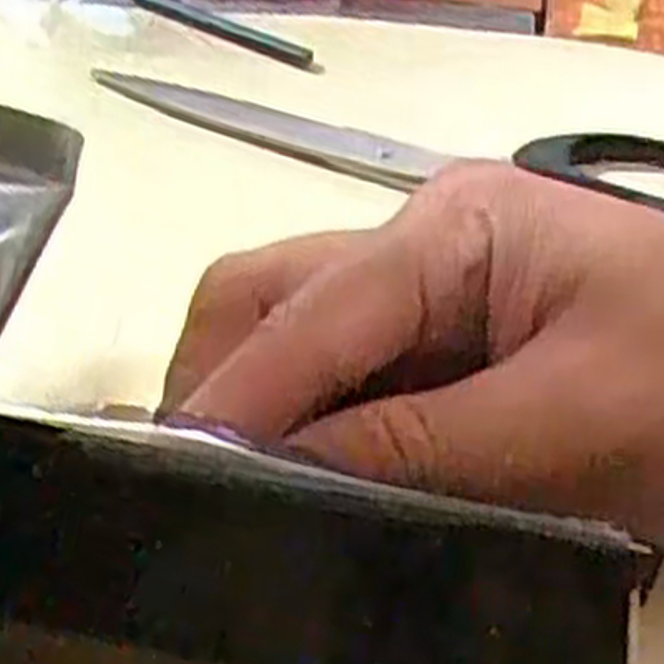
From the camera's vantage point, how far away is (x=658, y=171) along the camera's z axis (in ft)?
1.215

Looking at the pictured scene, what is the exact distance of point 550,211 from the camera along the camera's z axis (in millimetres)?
246

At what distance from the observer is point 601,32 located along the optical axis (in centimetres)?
42.5

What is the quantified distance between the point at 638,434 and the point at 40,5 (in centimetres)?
27.2

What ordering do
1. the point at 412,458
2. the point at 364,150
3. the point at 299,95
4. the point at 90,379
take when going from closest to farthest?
1. the point at 412,458
2. the point at 90,379
3. the point at 364,150
4. the point at 299,95

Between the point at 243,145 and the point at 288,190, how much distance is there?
1.9 cm

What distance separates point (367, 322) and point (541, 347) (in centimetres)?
3.3

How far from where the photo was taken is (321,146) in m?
0.368

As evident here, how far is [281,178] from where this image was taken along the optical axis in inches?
15.02

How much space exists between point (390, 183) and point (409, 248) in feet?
0.393

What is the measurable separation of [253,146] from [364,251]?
0.133 m

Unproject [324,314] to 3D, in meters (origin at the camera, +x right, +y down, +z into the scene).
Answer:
(-0.001, -0.003, 0.245)

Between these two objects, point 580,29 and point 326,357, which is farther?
point 580,29

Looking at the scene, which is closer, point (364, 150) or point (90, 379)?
point (90, 379)

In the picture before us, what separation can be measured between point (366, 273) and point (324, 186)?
132mm

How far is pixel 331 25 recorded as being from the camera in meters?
0.407

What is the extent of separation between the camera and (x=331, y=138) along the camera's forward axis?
366 millimetres

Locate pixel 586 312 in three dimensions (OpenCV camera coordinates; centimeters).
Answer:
(4.6, -0.3, 23.6)

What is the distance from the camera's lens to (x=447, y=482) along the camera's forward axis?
234 millimetres

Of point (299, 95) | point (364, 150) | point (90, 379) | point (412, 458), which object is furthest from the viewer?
point (299, 95)

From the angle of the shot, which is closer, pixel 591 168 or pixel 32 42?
pixel 591 168

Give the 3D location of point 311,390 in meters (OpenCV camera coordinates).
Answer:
(-0.004, 0.011, 0.239)

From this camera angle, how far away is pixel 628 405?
0.227m
